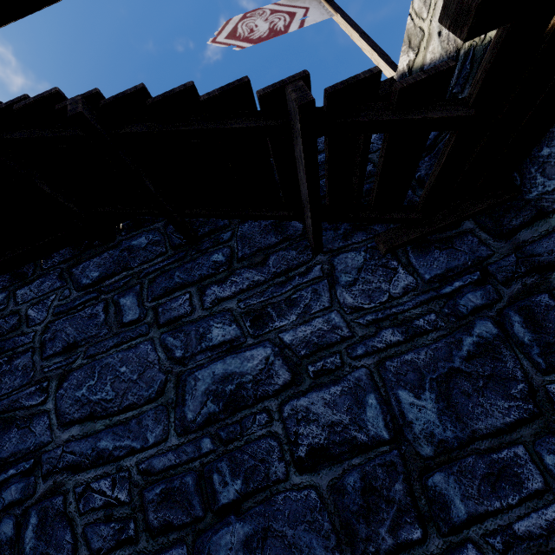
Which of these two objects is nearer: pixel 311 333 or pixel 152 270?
pixel 311 333

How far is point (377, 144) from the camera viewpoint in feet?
11.3

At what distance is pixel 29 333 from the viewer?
3289mm

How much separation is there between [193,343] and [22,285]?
2600 millimetres

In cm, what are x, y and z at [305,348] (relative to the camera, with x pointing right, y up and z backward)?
(27, -68, -267)

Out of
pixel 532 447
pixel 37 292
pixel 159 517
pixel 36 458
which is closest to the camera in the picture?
pixel 532 447

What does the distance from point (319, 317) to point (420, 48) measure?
2942 millimetres

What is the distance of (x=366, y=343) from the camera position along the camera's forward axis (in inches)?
102

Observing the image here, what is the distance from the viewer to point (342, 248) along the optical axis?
2990 mm

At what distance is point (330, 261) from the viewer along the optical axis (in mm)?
2957

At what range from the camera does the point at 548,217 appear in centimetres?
229

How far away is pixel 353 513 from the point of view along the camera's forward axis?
214 centimetres

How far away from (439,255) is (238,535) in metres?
3.03

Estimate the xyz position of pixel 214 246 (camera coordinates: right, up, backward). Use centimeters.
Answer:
(-75, 36, -329)

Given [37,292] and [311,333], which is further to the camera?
[37,292]

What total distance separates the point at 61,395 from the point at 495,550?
157 inches

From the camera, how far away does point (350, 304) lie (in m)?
2.75

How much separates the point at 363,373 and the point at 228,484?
1496 mm

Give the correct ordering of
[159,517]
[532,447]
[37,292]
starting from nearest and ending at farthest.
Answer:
1. [532,447]
2. [159,517]
3. [37,292]

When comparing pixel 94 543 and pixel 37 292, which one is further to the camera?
pixel 37 292

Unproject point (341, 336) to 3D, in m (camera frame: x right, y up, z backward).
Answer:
(0.61, -0.57, -2.65)

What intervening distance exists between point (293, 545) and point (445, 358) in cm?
192

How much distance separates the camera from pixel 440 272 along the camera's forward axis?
2.71 m
